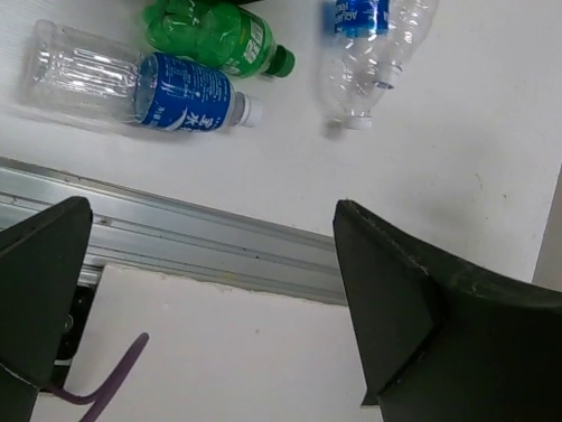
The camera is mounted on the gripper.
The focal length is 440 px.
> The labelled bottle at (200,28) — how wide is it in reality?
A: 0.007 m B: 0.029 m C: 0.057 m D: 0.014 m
C: 0.057 m
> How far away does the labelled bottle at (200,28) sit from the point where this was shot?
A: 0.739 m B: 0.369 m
B: 0.369 m
